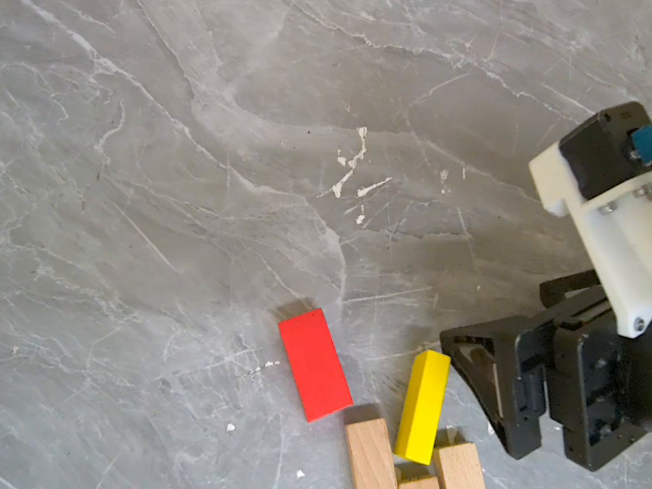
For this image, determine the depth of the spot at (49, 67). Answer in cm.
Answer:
35.0 cm
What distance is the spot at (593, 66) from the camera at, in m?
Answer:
0.410 m
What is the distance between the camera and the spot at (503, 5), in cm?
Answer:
42.3 cm
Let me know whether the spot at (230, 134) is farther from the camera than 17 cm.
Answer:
yes
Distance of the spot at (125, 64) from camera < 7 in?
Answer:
no
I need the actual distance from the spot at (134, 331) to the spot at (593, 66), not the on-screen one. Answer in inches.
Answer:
16.7 in
